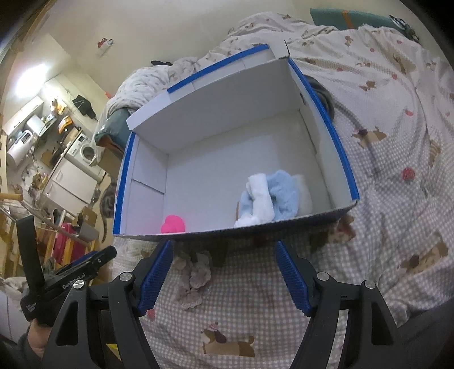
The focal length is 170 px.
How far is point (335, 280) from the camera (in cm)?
6.6
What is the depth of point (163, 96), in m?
0.448
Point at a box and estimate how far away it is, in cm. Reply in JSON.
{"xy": [248, 114], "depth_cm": 31.0}
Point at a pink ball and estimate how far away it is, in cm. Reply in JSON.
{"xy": [174, 224], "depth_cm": 31.2}
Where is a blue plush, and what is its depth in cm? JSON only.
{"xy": [284, 192], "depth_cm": 21.3}
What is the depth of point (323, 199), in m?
0.231
